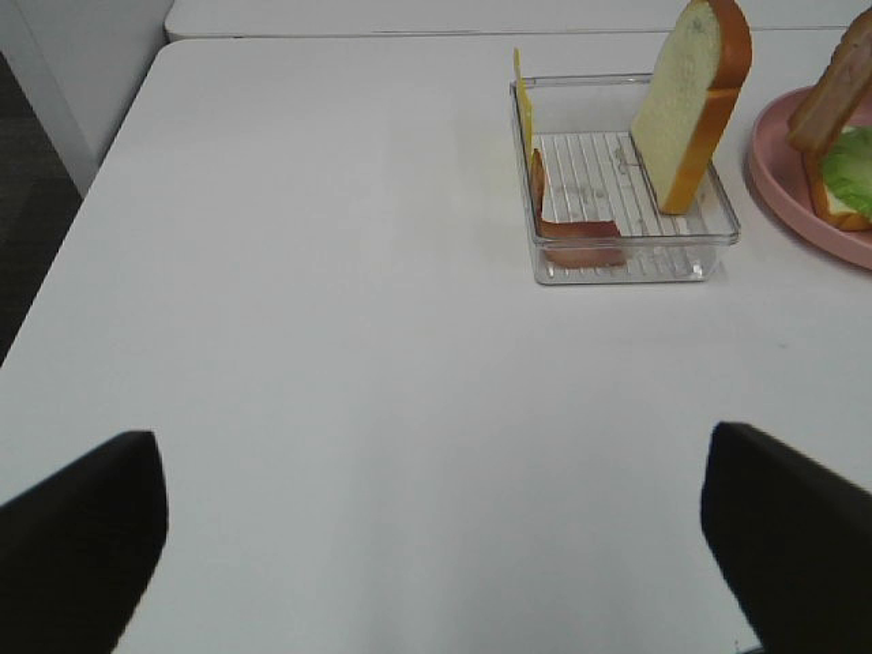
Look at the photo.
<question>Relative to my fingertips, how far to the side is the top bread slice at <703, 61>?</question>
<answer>right 183 millimeters</answer>
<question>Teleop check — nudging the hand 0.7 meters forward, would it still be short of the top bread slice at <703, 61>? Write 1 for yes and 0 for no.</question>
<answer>0</answer>
